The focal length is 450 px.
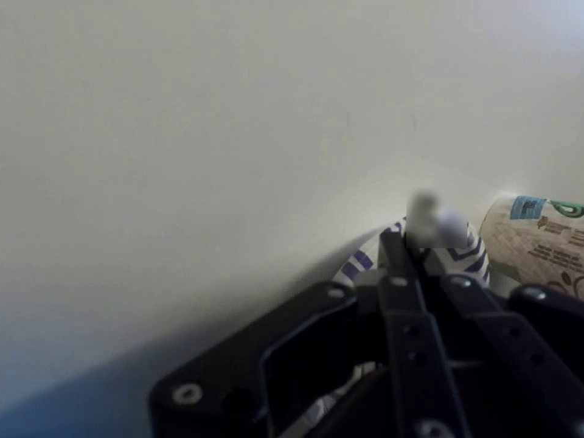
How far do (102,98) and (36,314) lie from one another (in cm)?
8.4

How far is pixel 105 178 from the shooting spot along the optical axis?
173 millimetres

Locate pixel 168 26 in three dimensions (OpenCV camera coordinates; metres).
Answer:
(-0.046, -0.072, 0.170)

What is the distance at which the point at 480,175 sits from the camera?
0.309m

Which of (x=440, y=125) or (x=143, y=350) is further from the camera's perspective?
(x=440, y=125)

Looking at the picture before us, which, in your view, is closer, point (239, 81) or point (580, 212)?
point (239, 81)

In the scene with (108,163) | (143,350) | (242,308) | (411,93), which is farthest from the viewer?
(411,93)

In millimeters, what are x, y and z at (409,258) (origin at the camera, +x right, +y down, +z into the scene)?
(41, 14, 154)

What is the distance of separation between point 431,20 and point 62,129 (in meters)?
0.192

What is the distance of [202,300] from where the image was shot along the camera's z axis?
21.3 centimetres

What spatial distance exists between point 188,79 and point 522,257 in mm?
241

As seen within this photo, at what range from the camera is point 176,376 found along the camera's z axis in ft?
0.301

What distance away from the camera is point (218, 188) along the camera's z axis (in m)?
0.200

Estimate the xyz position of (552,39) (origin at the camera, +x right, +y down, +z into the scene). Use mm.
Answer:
(188, -129, 311)

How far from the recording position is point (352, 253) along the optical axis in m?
0.259

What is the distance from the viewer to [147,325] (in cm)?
20.1

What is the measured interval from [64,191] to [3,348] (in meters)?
0.062

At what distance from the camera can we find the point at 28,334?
0.175 m

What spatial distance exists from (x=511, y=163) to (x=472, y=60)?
3.78 inches

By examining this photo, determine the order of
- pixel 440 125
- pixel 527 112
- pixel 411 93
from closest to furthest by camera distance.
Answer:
pixel 411 93
pixel 440 125
pixel 527 112

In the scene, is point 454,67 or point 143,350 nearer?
point 143,350

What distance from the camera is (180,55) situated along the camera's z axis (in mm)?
175

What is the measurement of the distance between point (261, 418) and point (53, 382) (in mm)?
135
